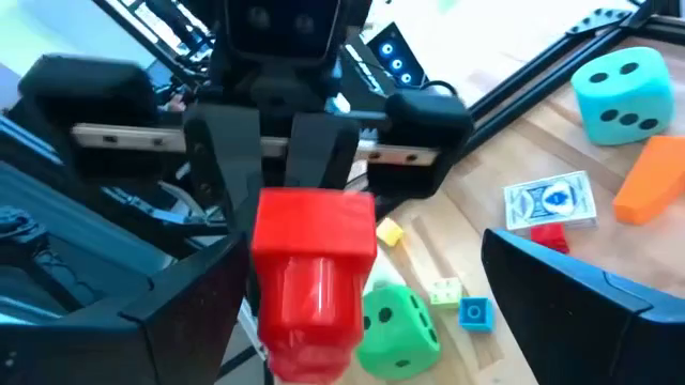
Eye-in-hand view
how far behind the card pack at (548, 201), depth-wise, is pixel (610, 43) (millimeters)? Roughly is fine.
Roughly 99 mm
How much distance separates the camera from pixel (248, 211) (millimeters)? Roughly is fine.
Roughly 128 mm
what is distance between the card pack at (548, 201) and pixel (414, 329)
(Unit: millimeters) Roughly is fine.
Roughly 219 mm
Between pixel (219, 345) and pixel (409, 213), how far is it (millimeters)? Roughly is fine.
Roughly 502 mm
